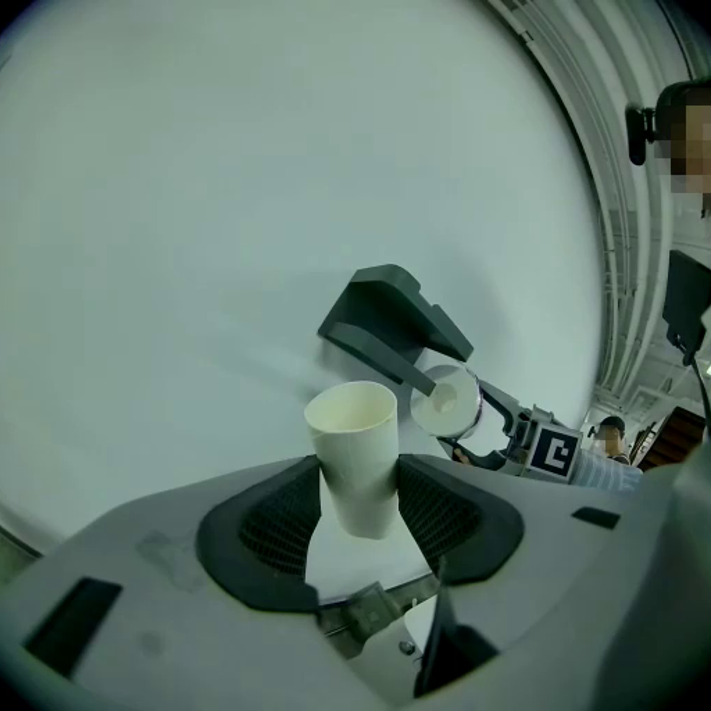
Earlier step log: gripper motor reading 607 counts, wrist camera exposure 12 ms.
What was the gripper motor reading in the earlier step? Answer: 607 counts
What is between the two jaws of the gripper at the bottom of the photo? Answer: A pale, hollow, cup-like object
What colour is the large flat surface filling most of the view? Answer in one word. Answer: White
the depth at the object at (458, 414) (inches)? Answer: 10.3in
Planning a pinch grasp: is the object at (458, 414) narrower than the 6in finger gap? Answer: yes
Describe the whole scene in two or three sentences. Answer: A gripper holds a pale, hollow, cup-like object above a wide white surface. Beyond it are a dark angular stand and a white round object, with a second gripper bearing a black and white square marker close by. People and overhead pipes can be seen at the right edge.
